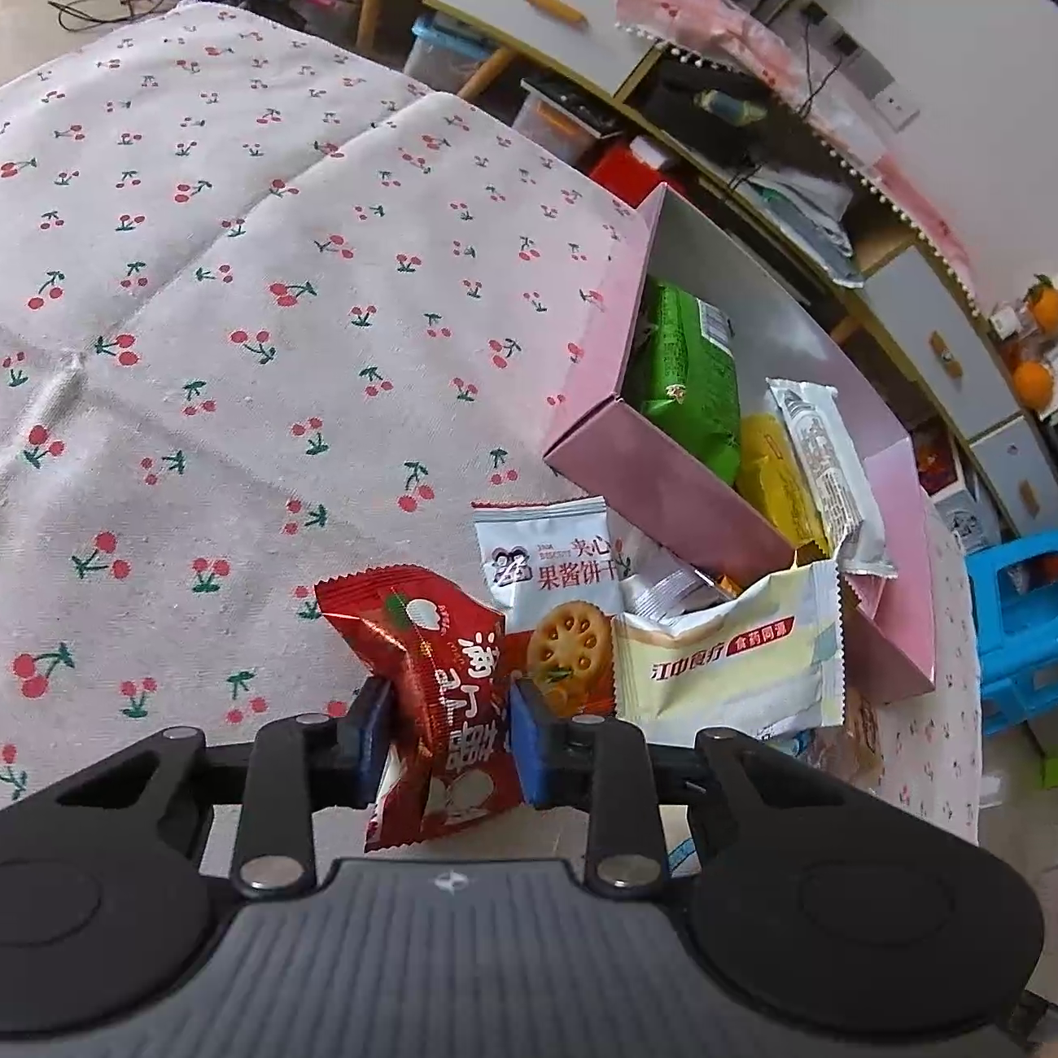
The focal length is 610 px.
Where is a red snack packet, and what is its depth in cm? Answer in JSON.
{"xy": [446, 701], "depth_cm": 13.3}
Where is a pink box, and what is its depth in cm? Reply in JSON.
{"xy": [649, 481], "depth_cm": 20.4}
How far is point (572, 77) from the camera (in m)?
0.76
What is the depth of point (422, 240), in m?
0.24
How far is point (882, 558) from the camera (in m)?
0.24
